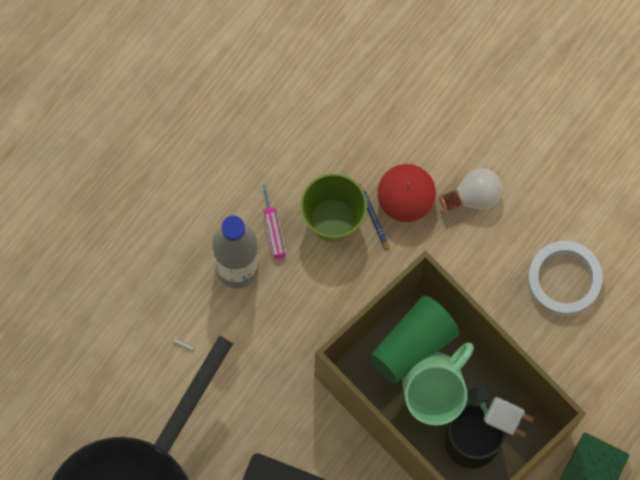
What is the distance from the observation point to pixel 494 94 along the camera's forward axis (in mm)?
3262

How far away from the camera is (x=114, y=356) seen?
316.5 centimetres

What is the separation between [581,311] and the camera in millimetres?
3182

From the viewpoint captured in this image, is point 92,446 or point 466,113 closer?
point 92,446

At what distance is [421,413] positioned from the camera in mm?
3025

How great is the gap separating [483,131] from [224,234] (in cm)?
47.3

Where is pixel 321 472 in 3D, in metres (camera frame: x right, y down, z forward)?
(0.002, 0.316, 3.130)

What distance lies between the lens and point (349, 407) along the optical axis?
3.112 m

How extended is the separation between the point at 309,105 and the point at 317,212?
158mm

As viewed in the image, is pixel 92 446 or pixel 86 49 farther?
pixel 86 49

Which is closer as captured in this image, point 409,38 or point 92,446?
point 92,446

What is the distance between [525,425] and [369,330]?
250 millimetres

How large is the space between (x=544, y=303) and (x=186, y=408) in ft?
1.715

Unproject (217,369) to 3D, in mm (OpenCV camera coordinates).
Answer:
(-135, 171, 3031)

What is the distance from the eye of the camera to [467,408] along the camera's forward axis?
3.082 meters

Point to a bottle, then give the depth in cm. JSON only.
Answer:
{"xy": [235, 253], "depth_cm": 303.2}

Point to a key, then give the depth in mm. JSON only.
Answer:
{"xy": [479, 397], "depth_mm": 3056}

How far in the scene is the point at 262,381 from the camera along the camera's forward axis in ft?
10.364

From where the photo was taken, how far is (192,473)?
10.260 feet
